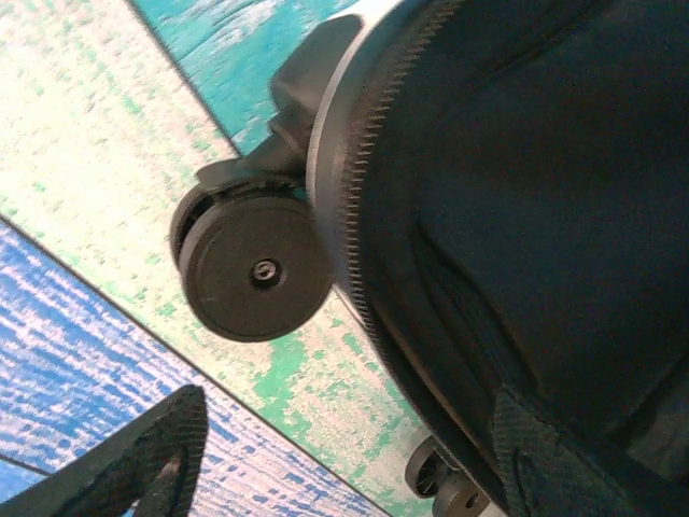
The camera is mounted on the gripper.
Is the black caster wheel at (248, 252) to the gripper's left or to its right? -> left
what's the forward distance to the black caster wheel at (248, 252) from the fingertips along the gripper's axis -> about 2.1in
